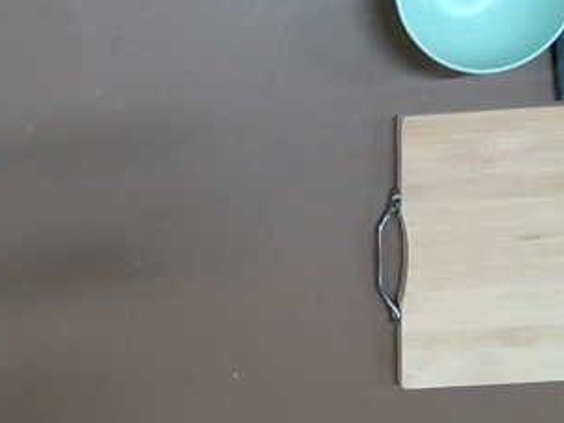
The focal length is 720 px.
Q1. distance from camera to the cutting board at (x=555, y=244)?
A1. 24.3 in

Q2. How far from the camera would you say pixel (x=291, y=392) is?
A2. 25.1 in

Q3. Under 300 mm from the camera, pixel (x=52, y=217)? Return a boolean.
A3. false

